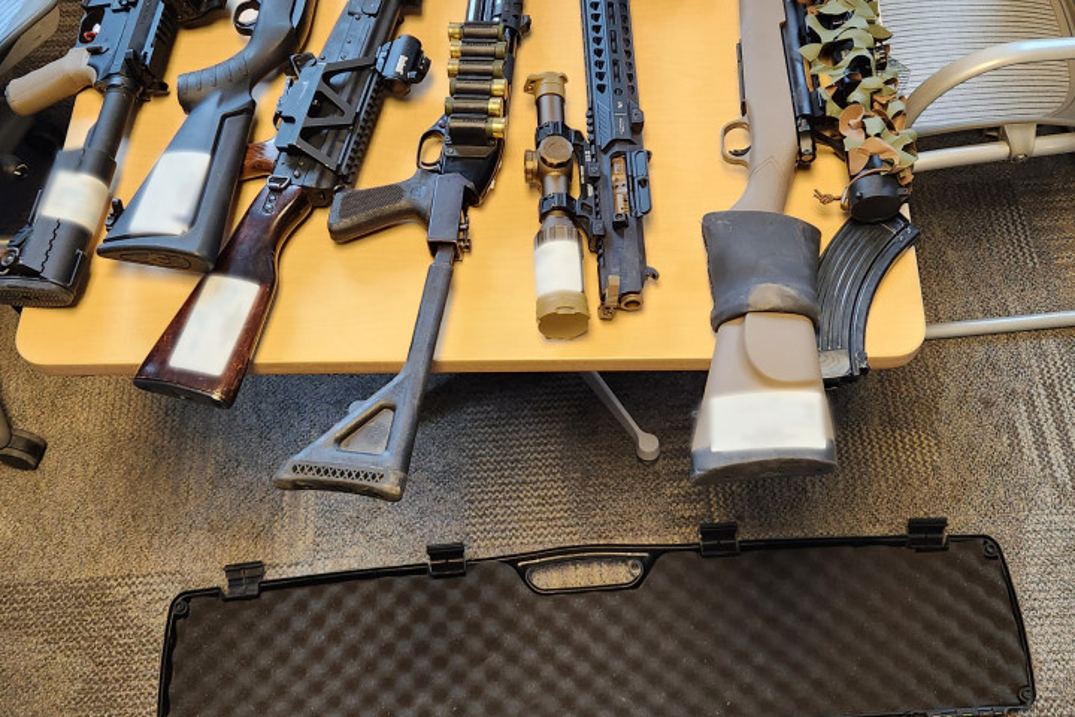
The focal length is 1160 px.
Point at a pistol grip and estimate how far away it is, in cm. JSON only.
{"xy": [381, 206], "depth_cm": 114.3}
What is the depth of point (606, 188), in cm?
116.2
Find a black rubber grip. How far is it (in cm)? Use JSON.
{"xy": [760, 265], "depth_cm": 106.3}
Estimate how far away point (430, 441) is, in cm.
155.8
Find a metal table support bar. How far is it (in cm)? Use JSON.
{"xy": [624, 417], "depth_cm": 149.3}
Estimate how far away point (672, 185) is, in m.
1.183
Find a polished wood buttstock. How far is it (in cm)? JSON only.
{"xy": [226, 308], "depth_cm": 111.1}
